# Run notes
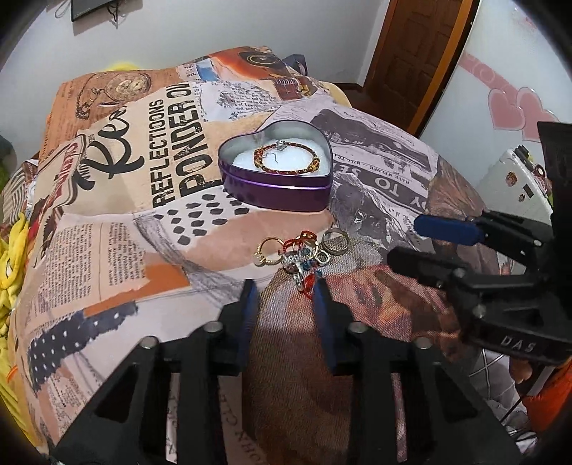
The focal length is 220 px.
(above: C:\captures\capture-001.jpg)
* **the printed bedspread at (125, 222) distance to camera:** 149 mm
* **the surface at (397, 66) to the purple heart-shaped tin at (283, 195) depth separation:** 1165 mm
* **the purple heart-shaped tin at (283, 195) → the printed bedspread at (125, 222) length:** 135 mm
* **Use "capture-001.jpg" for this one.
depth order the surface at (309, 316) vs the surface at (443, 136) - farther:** the surface at (443, 136)
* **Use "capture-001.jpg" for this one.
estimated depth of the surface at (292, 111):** 275 mm
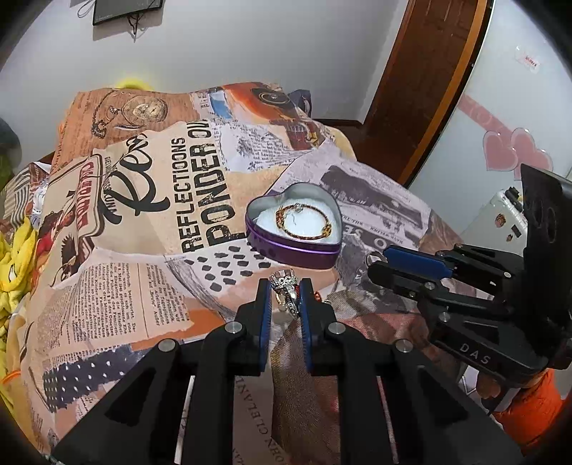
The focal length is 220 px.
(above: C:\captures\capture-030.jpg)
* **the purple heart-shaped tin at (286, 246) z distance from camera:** 199 mm
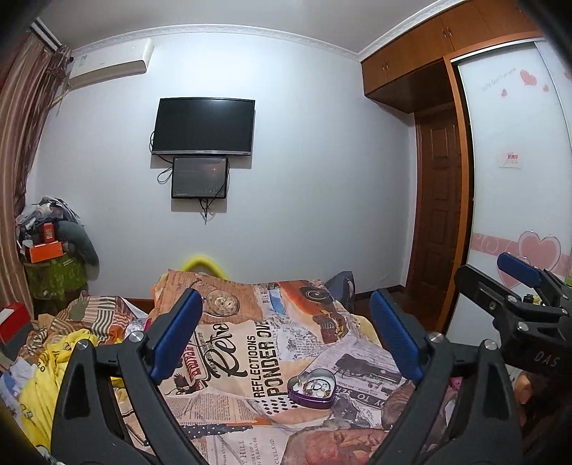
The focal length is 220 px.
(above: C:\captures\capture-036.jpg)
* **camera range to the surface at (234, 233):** 1596 mm
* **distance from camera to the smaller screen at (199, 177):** 1387 mm
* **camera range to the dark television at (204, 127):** 1343 mm
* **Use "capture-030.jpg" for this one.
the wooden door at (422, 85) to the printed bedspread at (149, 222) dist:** 2068 mm
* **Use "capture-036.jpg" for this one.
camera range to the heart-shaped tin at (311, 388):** 359 mm
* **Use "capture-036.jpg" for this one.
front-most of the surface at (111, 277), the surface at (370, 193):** the surface at (111, 277)
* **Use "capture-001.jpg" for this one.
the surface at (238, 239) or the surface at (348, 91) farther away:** the surface at (348, 91)
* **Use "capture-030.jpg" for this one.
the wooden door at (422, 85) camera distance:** 1282 mm
